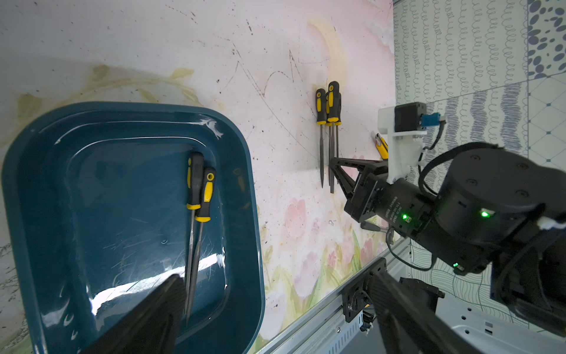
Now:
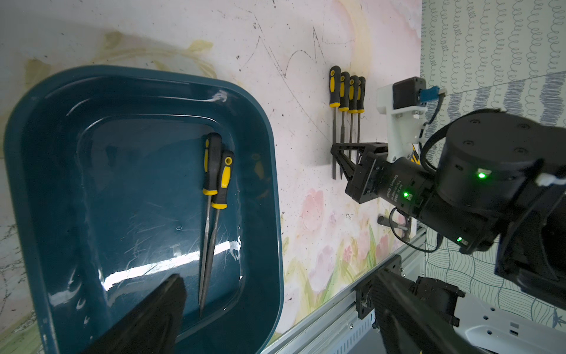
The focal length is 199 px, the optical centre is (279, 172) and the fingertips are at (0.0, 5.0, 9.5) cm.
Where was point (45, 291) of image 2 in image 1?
[38, 309]
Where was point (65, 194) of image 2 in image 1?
[55, 216]
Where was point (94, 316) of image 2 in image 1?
[82, 331]
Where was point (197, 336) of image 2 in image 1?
[184, 345]
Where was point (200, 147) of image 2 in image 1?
[183, 165]
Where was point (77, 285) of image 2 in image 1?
[66, 301]
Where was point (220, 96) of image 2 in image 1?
[201, 121]
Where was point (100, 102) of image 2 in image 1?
[89, 129]
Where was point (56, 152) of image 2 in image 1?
[47, 177]
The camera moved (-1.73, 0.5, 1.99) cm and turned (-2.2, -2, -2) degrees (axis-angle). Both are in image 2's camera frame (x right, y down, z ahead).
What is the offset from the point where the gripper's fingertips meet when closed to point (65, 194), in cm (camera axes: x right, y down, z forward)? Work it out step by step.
In image 1: (55, 216)
Lens distortion: small
With the camera's turn undone = (55, 216) rotated by (2.2, 2, 2) degrees = (70, 199)
Disparity in x = 70 - 65 = 5 px, too small to triangulate
Depth by eye ≈ 14.3 cm
Right of the camera = (x - centre x) * depth / focal length = (65 - 279) * 14.3 / 199 = -15.4 cm
Down from the camera = (y - centre y) * depth / focal length = (194 - 172) * 14.3 / 199 = 1.6 cm
From the fingertips = (right, down, depth) - fingertips = (-15.4, 1.6, 14.3) - (0.0, 5.0, 9.5) = (-15.4, -3.4, 4.8) cm
Is that point where the fingertips would close? no
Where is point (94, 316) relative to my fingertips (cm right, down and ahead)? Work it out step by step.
In image 1: (82, 331)
Lens distortion: small
With the camera's turn undone = (82, 331) rotated by (2.2, 2, 2) degrees = (96, 308)
Disparity in y = 308 - 316 = -8 px, too small to triangulate
Depth by eye ≈ 16.4 cm
Right of the camera ≈ -15.2 cm
Down from the camera ≈ 11.2 cm
From the fingertips = (right, down, depth) - fingertips = (-15.2, 11.2, 16.4) - (0.0, 5.0, 9.5) = (-15.2, 6.2, 6.9) cm
Is that point where the fingertips would close? no
